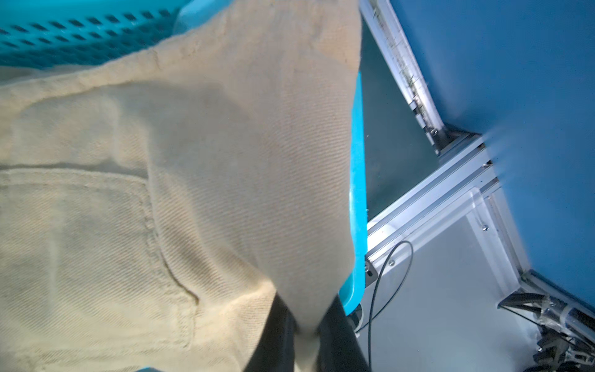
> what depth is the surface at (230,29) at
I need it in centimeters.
10.7 cm
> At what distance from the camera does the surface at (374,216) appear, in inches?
11.7 in
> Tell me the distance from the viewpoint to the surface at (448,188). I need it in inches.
11.8 in
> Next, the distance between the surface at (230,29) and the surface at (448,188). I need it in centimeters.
32.9 cm
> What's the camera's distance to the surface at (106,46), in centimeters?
13.9 cm
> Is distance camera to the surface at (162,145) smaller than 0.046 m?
no
